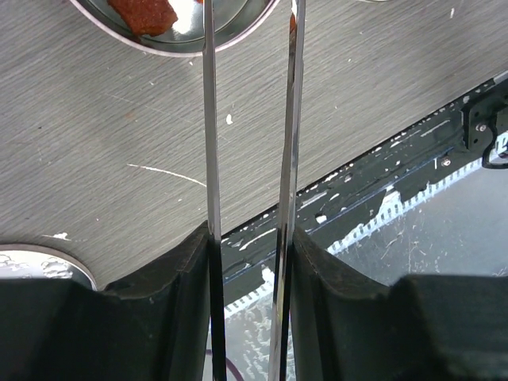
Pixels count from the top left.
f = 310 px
Where does the food at column 151, row 17 sit, left or right, with respect to the gripper?
A. right
B. left
B

What is the projected distance from the fingertips to the food at column 151, row 17 along the approach direction?
A. 12.7 centimetres
B. 21.4 centimetres
A

